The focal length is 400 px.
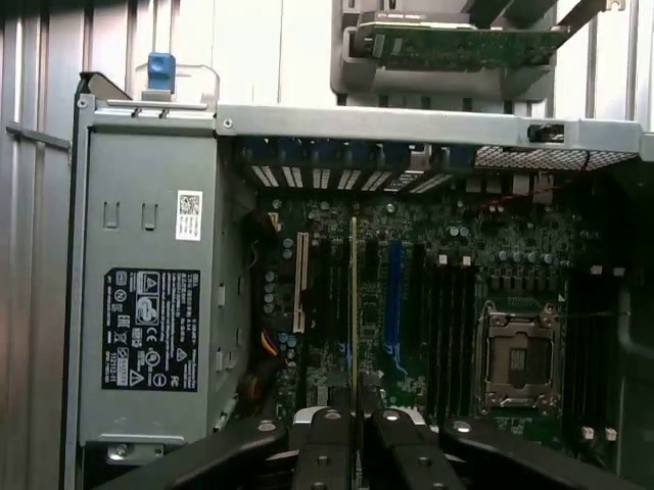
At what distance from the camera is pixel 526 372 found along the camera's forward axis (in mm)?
358

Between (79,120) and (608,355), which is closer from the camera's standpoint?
(79,120)

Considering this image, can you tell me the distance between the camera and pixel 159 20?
37.0cm

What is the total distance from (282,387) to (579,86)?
1.307ft

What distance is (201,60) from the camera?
370 mm

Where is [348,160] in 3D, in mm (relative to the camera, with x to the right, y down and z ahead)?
(14, -55, 250)

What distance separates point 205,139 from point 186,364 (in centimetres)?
11.9

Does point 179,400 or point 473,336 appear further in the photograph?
point 473,336

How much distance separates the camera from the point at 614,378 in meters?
0.360

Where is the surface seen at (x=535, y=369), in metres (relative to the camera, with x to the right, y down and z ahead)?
(0.189, 0.107, 0.359)

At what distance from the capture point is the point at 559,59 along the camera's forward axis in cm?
38.2

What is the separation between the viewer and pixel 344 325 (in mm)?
358

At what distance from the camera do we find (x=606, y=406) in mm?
360

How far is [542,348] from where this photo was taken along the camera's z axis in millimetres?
359

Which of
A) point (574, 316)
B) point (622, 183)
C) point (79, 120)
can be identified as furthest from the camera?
point (574, 316)

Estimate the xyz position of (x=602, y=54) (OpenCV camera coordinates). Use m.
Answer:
(0.266, -0.188, 0.383)

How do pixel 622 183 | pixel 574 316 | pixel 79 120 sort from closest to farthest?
1. pixel 79 120
2. pixel 622 183
3. pixel 574 316

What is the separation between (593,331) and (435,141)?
0.897ft

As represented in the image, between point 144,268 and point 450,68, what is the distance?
30.1 centimetres

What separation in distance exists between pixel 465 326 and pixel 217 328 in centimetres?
22.8

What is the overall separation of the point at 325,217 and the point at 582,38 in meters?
0.304

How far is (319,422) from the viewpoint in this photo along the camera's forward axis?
0.102m

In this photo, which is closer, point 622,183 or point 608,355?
point 622,183
